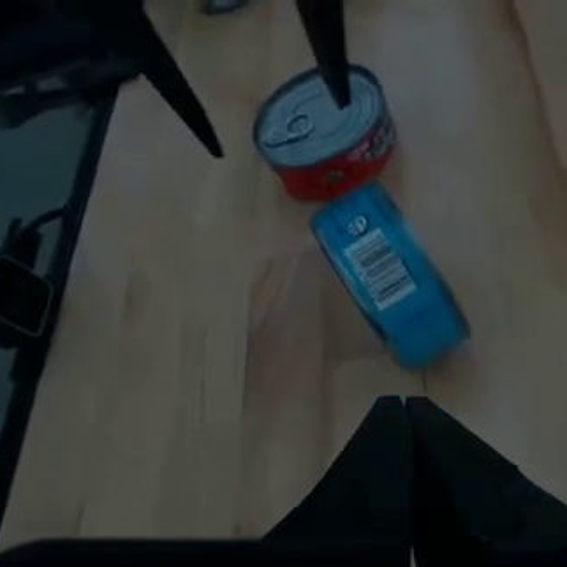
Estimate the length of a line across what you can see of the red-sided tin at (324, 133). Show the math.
Physical span: about 7.7 cm
Endpoints: (270, 163), (384, 100)
Span in the image = sqrt((384 - 270)^2 + (163 - 100)^2) = 130 px
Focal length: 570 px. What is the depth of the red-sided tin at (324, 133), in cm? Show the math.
Depth = focal length * physical span / span in the image = 570 * 7.7 / 130 = 33.8 cm
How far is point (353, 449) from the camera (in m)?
0.078
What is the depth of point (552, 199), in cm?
30.2
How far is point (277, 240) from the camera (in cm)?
35.3
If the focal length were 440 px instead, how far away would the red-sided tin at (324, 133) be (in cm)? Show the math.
Depth = focal length * physical span / span in the image = 440 * 7.7 / 130 = 26.1 cm
